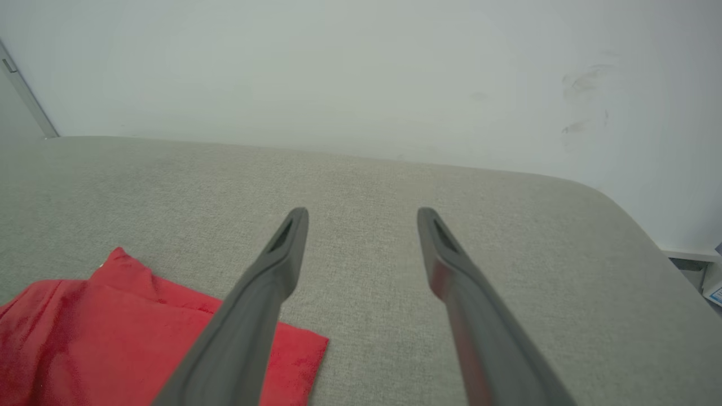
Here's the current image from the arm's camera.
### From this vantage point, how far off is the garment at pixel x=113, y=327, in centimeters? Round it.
Depth: 21 centimeters.

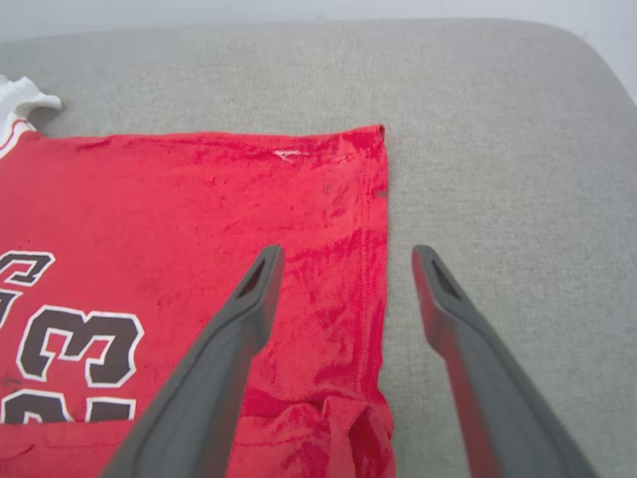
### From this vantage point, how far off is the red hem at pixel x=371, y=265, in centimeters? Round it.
Depth: 20 centimeters.

